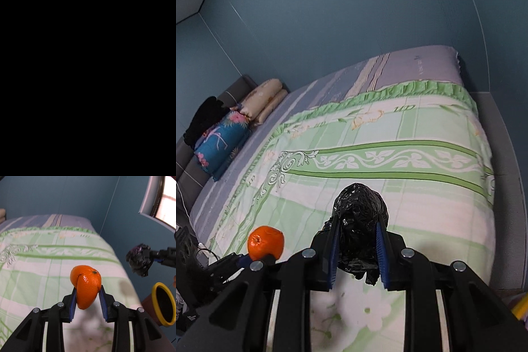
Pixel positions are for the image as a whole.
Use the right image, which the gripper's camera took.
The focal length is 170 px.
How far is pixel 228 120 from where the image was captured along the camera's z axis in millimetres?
1235

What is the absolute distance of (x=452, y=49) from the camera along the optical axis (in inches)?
32.99

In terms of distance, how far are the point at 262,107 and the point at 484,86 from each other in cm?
211.6

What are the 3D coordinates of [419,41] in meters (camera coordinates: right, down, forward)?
(0.505, -1.034, 0.965)

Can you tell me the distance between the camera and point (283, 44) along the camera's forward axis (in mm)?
1315

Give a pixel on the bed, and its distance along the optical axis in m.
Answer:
[429,207], 0.262 m

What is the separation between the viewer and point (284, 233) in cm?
41.7

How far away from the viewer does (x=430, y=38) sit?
0.903 m

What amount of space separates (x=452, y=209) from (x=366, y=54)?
148.1cm

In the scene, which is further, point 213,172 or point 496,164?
point 213,172

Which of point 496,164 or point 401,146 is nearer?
point 401,146

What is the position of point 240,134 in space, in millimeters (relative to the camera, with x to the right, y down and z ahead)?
(-1041, -387, 1350)

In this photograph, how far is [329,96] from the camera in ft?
3.319

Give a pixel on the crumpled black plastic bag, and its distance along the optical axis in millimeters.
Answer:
[360,232], 107 millimeters

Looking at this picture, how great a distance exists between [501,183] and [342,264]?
3.018ft

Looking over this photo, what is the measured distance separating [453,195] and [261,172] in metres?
0.739

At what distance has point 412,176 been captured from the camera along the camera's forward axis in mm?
313

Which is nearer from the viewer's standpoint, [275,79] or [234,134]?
[234,134]

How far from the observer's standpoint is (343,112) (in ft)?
2.079
